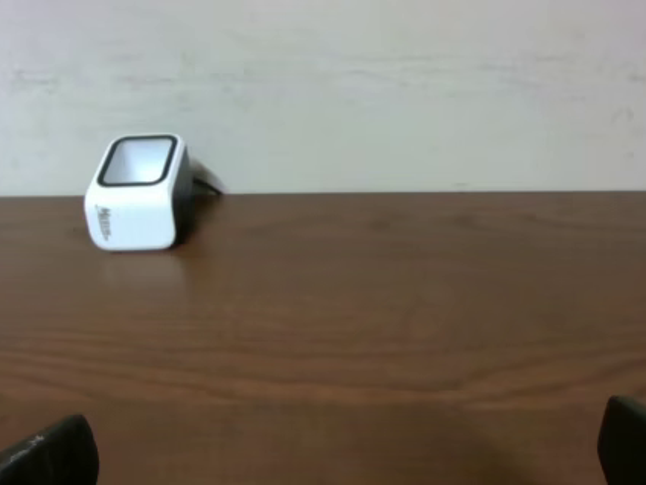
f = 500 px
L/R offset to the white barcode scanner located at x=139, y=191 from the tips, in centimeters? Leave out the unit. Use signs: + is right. -19.3
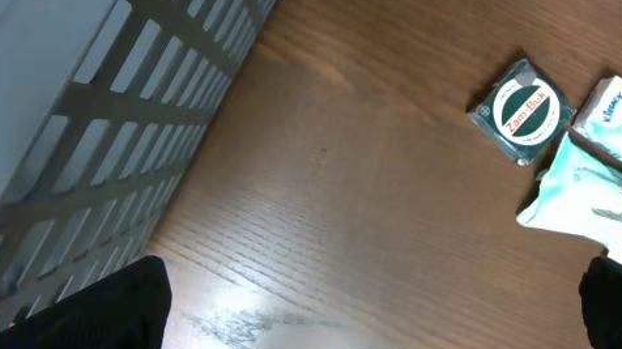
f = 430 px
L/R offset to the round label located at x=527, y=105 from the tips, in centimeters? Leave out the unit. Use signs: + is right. 12.6
